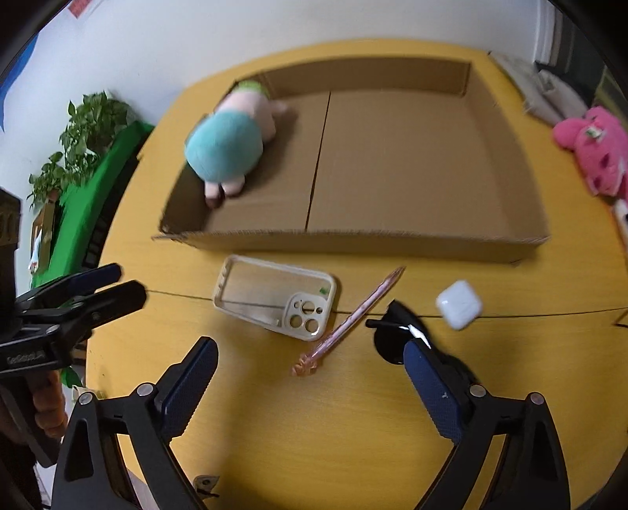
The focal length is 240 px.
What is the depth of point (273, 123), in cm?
33.2
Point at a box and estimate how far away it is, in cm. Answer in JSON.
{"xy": [395, 154], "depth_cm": 29.0}
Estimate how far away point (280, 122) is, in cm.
37.0
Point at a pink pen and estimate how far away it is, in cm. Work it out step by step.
Position in the image: (306, 365)
Endpoints: (296, 375), (394, 270)
Apparent size = sqrt((394 - 296)**2 + (375 - 270)**2) = 144 px
Real size ~ 15.0 cm
Depth = focal length * real size / apparent size = 240 * 15.0 / 144 = 25.0 cm
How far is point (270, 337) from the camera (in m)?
0.262
